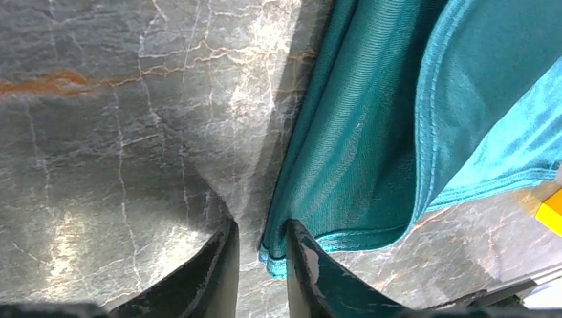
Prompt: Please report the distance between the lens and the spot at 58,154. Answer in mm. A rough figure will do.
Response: 96 millimetres

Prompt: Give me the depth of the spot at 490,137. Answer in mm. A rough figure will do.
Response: 215 millimetres

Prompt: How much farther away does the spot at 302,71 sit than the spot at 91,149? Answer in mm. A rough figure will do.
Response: 22 millimetres

